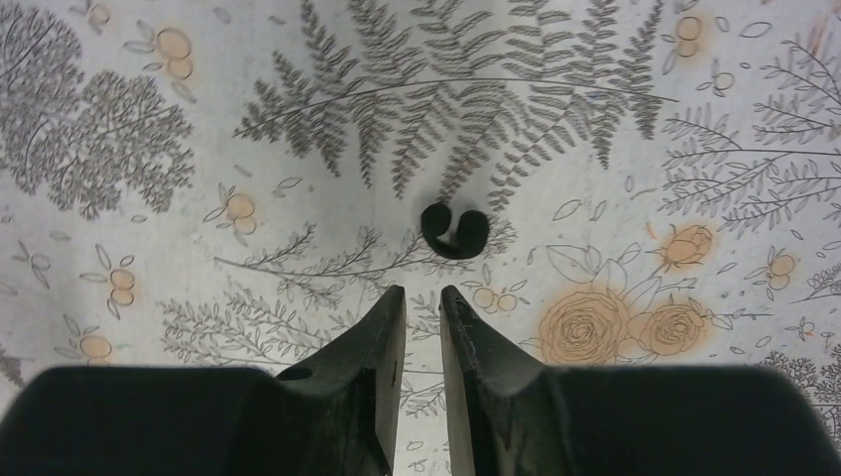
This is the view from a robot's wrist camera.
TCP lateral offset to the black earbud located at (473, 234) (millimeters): right 20
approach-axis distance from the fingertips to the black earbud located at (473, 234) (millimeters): 31
